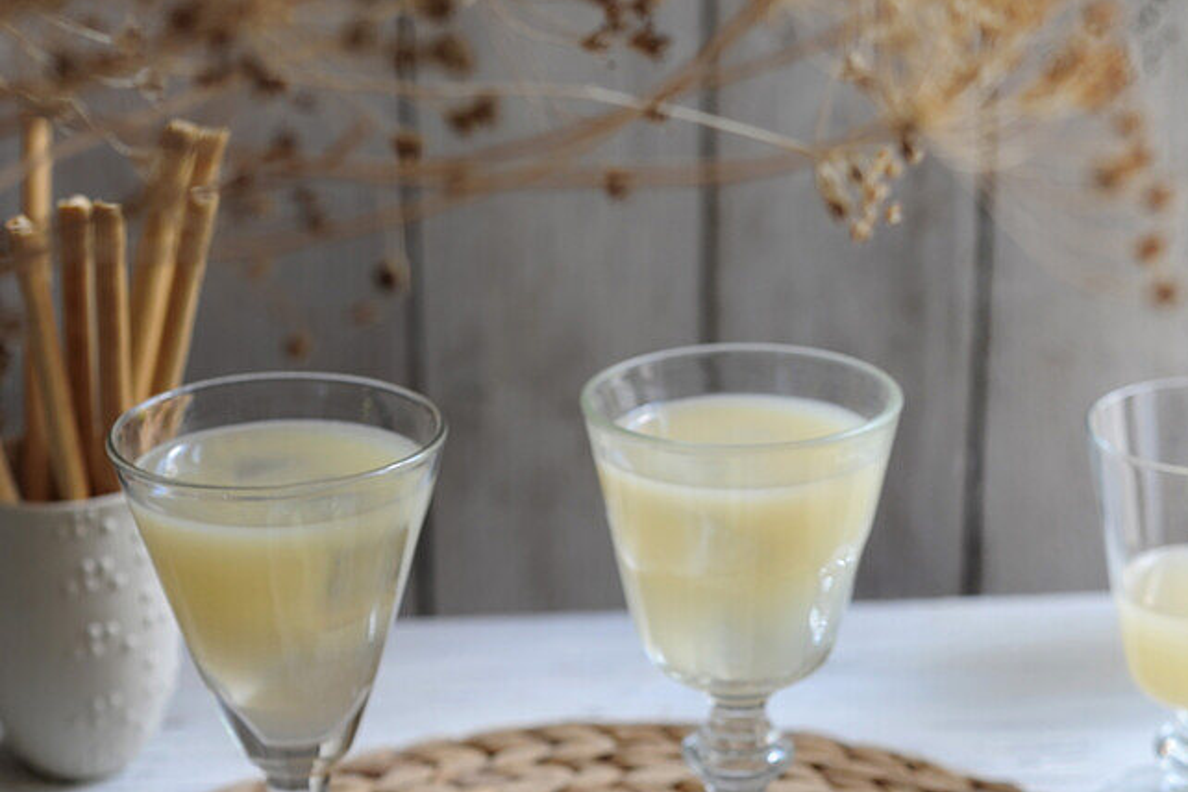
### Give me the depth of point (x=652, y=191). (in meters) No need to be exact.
It's roughly 1.4 metres from the lens.

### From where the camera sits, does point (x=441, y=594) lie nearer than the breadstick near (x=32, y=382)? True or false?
false

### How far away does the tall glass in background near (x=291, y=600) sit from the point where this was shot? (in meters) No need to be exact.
It's 1.0 metres away.

